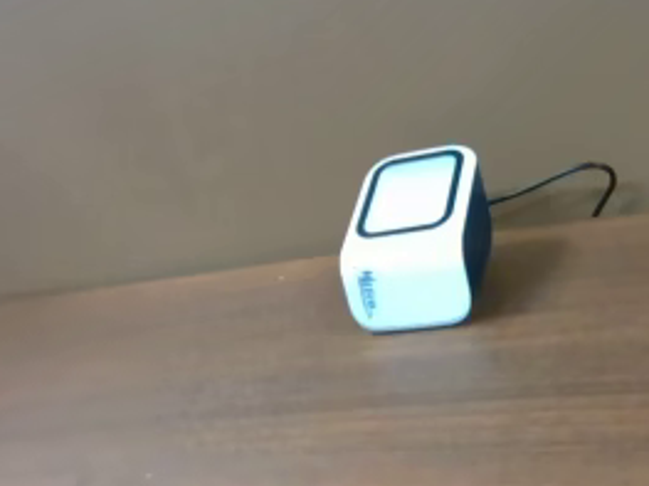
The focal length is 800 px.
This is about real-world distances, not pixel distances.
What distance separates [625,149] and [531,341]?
0.640 feet

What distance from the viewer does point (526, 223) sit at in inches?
25.26

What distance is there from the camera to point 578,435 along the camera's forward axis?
38.4cm

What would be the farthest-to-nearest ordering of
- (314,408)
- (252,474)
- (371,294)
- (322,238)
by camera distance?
1. (322,238)
2. (371,294)
3. (314,408)
4. (252,474)

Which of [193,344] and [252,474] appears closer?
[252,474]

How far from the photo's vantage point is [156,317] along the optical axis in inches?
28.49

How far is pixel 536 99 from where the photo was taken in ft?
1.943

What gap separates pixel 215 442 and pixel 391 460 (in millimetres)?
127

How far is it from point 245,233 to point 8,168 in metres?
0.247

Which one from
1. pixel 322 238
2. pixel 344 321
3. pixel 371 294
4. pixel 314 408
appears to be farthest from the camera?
pixel 322 238

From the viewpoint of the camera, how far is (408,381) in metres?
0.488

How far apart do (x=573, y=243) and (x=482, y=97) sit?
0.132m

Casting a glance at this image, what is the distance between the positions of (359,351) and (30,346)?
14.06 inches

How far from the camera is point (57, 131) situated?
2.580 ft

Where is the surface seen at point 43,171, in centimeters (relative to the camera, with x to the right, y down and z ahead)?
(-26.0, -6.7, 81.6)

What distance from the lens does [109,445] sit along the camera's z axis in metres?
0.546

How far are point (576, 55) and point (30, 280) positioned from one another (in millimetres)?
609

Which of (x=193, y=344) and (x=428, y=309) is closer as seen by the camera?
(x=428, y=309)

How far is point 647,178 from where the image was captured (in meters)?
0.585

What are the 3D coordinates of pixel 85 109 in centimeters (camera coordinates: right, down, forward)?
(-20.7, -11.8, 76.2)

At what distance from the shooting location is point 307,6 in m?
0.632

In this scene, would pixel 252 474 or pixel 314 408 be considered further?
pixel 314 408

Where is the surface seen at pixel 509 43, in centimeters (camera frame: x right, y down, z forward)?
(13.8, -14.8, 58.1)
